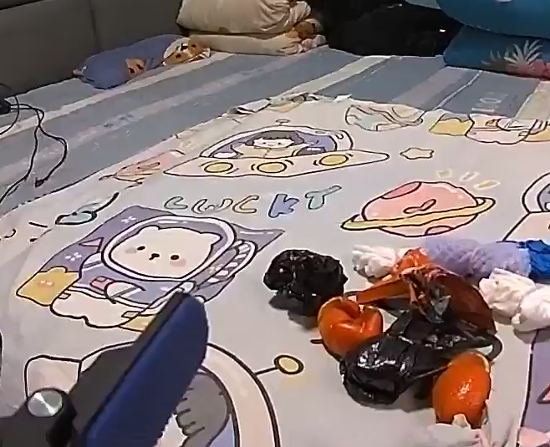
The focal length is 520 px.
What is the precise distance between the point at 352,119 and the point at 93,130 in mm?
732

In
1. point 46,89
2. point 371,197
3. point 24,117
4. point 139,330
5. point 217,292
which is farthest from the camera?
point 46,89

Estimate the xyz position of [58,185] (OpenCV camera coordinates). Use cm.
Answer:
(-46.4, -6.2, 101.8)

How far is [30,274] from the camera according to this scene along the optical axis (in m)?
0.621

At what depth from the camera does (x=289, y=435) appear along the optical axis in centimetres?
36.2

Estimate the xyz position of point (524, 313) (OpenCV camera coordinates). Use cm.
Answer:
(20.6, 8.2, 39.4)

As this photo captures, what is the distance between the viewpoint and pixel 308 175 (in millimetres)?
815

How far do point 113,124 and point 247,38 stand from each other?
0.859 meters

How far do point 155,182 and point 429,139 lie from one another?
19.25 inches

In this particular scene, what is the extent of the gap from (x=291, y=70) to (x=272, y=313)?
1363 mm

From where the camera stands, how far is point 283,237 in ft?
2.127

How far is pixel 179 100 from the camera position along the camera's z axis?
1512 mm

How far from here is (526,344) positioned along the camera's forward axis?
40.0 centimetres

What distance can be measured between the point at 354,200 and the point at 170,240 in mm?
261

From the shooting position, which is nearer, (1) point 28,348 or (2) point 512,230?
(1) point 28,348

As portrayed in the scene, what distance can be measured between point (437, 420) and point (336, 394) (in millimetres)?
87

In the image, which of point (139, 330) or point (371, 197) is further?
point (371, 197)

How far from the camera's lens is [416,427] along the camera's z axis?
0.349m

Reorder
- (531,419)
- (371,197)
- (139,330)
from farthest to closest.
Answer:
(371,197) > (139,330) > (531,419)

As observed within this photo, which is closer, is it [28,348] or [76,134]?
[28,348]

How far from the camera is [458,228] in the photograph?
61.1 centimetres

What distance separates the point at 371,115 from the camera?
3.344 ft

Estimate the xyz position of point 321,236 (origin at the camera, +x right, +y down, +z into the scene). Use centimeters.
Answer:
(5.8, 1.7, 64.3)
